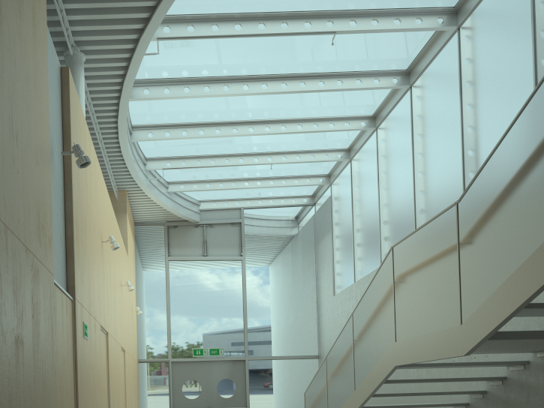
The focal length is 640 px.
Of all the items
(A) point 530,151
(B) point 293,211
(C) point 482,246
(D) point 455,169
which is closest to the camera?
(A) point 530,151

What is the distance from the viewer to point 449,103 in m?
9.64

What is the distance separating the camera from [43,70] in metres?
4.82

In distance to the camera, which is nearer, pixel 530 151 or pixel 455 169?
pixel 530 151

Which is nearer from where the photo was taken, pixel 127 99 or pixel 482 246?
pixel 482 246

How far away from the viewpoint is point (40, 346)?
394 centimetres

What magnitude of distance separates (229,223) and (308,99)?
20.0ft

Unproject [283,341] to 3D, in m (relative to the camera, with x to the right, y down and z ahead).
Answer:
(0.31, 3.51, 16.45)

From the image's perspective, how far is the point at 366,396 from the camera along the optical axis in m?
7.35

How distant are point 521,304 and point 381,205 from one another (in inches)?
315

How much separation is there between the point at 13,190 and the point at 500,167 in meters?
3.24

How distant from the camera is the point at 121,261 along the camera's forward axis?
11.6 metres

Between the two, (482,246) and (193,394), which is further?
(193,394)

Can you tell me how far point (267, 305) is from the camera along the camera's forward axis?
54.7 ft

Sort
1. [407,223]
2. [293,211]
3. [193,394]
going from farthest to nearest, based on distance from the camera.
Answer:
[293,211] > [193,394] > [407,223]

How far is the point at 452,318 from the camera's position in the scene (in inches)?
209

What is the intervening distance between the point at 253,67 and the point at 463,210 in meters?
5.78

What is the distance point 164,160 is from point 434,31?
19.7ft

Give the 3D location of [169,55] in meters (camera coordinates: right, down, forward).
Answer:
(-1.43, -1.97, 9.76)

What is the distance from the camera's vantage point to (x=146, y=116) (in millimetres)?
11690

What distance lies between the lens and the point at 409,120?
11.1 m

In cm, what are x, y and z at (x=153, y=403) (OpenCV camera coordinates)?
(-301, 492, 1548)

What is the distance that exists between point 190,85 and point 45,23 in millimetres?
5564
